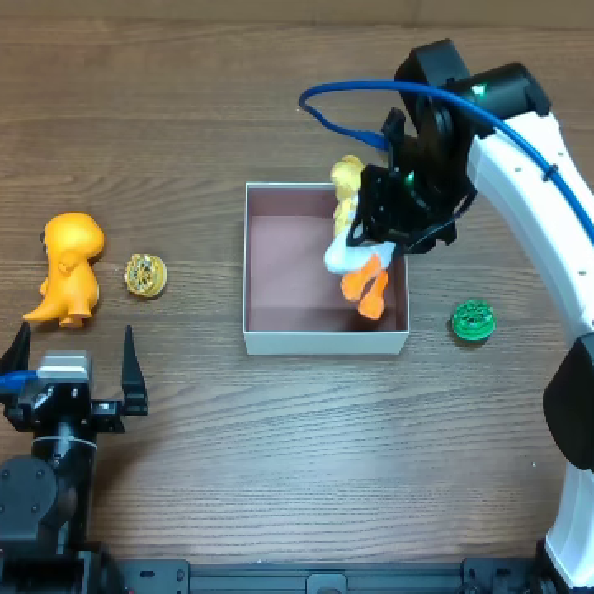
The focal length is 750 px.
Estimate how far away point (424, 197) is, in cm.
69.1
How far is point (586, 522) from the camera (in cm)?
61.2
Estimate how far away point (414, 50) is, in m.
0.660
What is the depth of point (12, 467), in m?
0.595
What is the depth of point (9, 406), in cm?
68.0
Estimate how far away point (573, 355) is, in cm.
49.1
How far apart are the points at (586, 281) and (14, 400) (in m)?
0.500
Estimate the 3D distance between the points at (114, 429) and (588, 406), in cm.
45.2
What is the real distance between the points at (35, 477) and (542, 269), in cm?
42.0
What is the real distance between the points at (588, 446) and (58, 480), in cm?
39.9
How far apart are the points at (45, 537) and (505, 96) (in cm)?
49.5
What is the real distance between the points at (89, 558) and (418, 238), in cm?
41.6
